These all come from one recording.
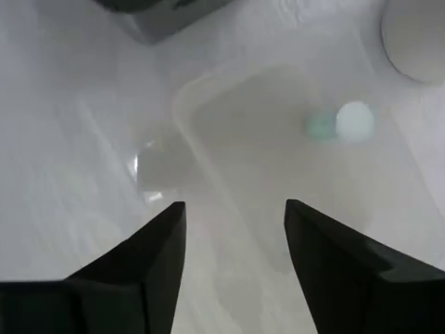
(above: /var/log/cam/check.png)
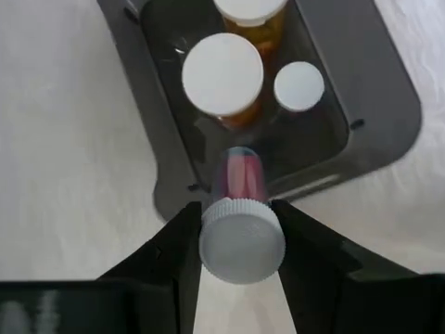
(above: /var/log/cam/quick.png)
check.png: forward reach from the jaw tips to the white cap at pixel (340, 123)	10.0 centimeters
